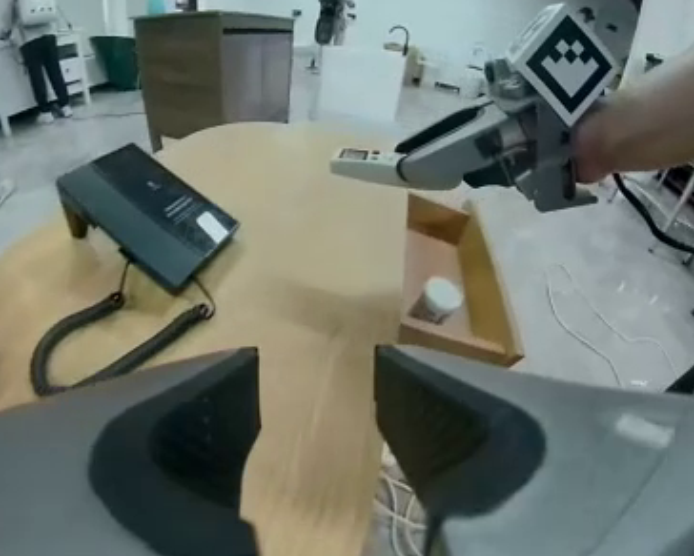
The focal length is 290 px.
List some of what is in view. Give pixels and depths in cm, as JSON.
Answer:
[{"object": "drawer", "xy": [416, 278], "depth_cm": 52.8}]

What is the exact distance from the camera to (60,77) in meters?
1.386

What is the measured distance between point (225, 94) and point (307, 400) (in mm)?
1161

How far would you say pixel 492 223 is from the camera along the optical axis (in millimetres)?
1354

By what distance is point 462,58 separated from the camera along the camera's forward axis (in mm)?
3893

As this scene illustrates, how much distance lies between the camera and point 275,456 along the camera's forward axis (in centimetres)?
20.2

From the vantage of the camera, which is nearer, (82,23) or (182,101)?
(182,101)

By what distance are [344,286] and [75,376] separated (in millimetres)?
280

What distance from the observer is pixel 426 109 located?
9.740ft

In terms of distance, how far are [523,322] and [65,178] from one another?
119.8cm

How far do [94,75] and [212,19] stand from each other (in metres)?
2.968

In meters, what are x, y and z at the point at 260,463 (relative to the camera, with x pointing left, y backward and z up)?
(0.058, -0.195, -0.138)

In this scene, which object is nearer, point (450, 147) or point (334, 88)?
point (450, 147)

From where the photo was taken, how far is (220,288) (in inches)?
11.52

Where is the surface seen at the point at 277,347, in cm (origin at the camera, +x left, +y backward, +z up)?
(6.2, -26.2, -6.5)

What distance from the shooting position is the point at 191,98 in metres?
0.919

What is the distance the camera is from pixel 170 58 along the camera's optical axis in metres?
0.799

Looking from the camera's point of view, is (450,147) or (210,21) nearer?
(450,147)
